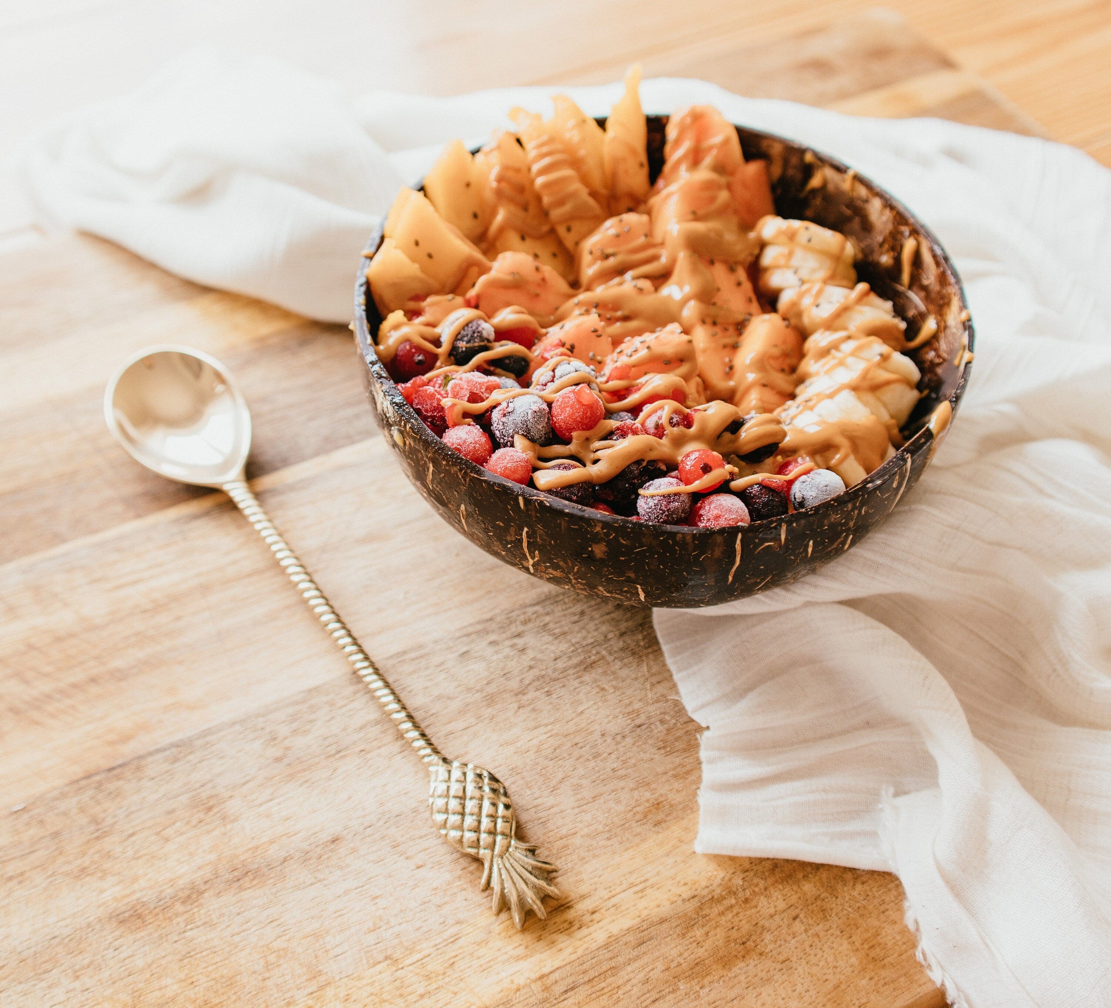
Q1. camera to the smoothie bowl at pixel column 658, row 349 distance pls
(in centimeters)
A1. The camera is 32.4 cm from the smoothie bowl at pixel column 658, row 349.

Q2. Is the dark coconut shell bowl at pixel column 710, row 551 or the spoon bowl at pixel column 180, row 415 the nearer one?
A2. The dark coconut shell bowl.

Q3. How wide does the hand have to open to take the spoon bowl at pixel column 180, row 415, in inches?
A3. Roughly 1.5 in.

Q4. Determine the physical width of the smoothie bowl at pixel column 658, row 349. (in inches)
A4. The smoothie bowl at pixel column 658, row 349: about 5.2 in.

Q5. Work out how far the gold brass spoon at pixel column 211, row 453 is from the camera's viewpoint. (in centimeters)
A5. The gold brass spoon at pixel column 211, row 453 sits about 36.3 cm away.

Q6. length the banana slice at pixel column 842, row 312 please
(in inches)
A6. Estimated 1.1 in.

